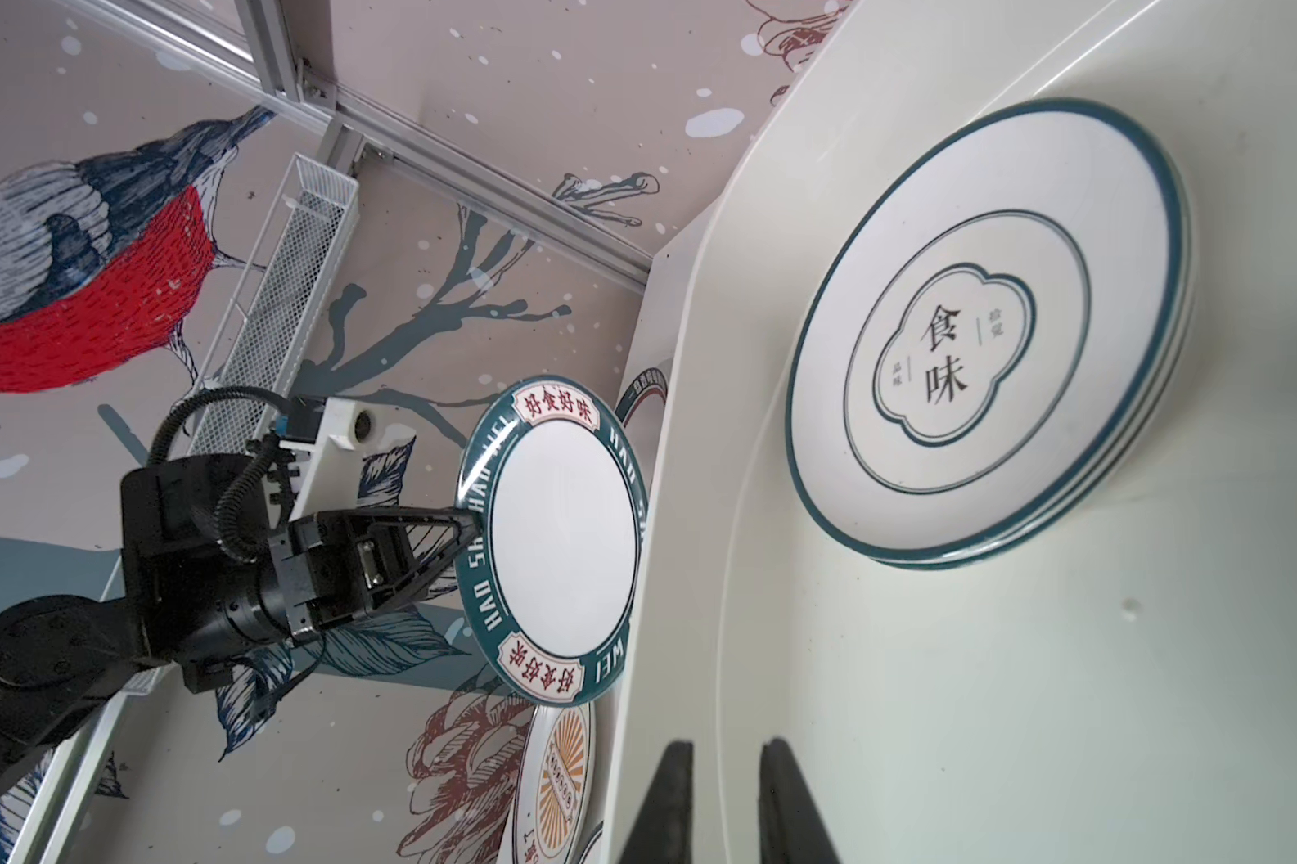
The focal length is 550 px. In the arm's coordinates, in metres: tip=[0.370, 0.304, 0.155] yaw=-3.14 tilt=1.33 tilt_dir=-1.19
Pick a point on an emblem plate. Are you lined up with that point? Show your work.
Emblem plate: at (988, 333)
Going straight down, the gripper lands at: (1104, 811)
Gap right in the image ≈ 0.025 m (measured parallel to the ground, though from here the point appears left of the landing spot)
Gap up in the image ≈ 0.148 m
Image right, in the arm's axes = (cos(yaw), sin(yaw)) = (cos(-3.14), sin(-3.14)) = (-1.000, -0.002)
Image up, in the arm's axes = (-sin(yaw), cos(yaw)) = (0.002, -1.000)
Move = gap right × image right + gap up × image up = 0.025 × (-1.000, -0.002) + 0.148 × (0.002, -1.000) = (-0.025, -0.148) m
New position = tip + move = (0.370, 0.304) + (-0.025, -0.148) = (0.345, 0.156) m
Distance to move = √((-0.025)² + (-0.148)²) = 0.150 m
Lined up (within 0.02 m)? 0.150 ≥ 0.02, so no
